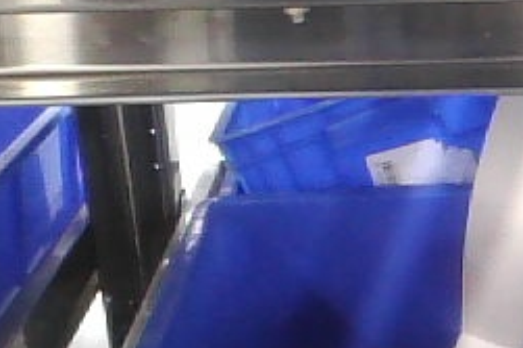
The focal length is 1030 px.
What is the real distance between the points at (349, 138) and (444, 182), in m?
0.103
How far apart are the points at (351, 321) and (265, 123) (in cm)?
20.0
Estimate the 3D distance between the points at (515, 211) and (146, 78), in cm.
59.4
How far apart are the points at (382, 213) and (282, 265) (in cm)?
10.5
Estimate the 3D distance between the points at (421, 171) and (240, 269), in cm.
19.0
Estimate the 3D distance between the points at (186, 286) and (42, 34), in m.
0.487
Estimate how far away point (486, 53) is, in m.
0.355
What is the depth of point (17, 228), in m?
1.078
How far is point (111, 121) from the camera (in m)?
1.207
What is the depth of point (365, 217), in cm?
92.9
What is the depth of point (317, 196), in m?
0.958
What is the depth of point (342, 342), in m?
0.958
